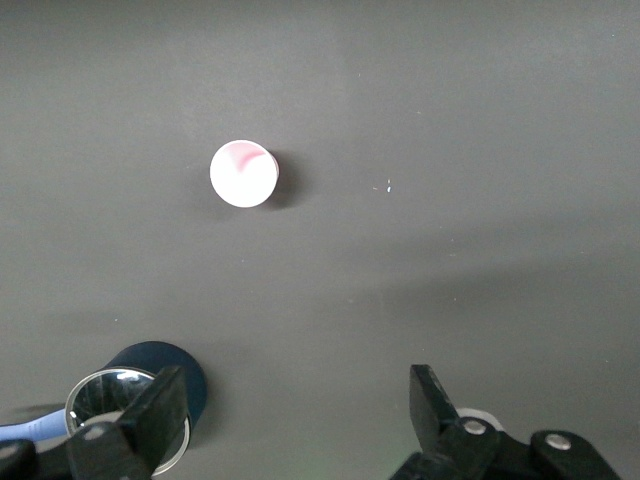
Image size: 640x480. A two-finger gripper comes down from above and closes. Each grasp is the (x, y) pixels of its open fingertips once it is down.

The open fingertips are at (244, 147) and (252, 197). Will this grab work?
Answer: No

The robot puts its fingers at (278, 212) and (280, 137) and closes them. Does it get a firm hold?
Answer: No

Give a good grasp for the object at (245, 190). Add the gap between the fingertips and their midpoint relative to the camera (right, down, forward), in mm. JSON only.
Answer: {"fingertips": [[239, 134], [258, 208]], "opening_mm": 90, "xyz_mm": [-89, -86, 467]}

